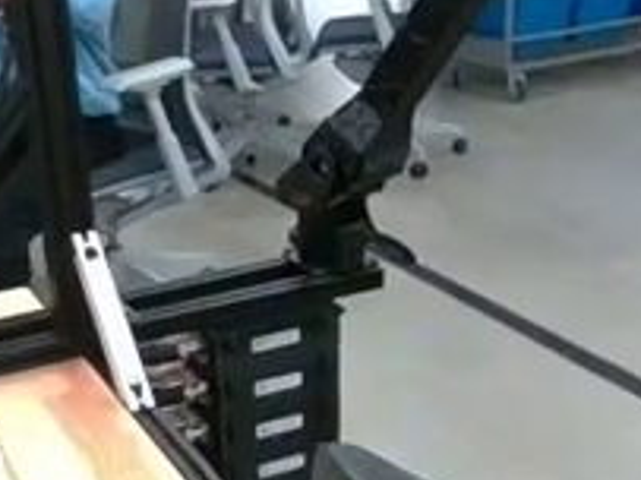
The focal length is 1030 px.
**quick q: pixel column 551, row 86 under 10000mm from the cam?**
Yes.

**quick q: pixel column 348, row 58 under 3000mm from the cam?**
No.

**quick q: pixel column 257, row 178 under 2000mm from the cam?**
No.

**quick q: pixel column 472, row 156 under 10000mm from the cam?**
Yes.

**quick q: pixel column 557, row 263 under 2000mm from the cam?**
No.

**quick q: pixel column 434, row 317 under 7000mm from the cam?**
Yes.

